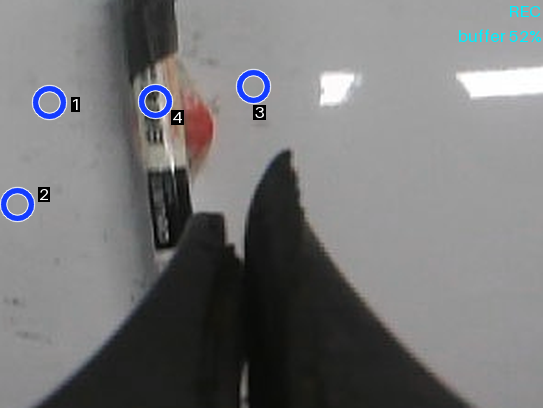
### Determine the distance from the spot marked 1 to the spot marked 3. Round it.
Roughly 3 inches.

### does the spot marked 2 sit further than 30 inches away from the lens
No.

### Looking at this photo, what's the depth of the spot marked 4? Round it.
That's 12 inches.

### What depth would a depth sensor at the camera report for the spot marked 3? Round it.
13 inches, roughly.

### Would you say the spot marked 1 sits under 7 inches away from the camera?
No.

